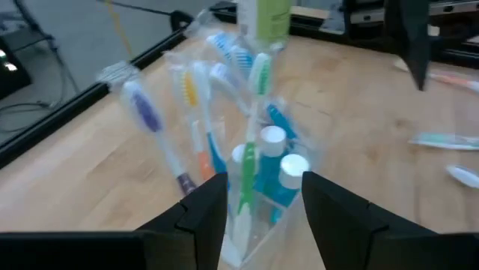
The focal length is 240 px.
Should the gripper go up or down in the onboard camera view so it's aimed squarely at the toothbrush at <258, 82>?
Go up to aim at the toothbrush at <258, 82>.
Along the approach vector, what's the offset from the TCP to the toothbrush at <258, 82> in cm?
7.8 centimeters along the approach axis.
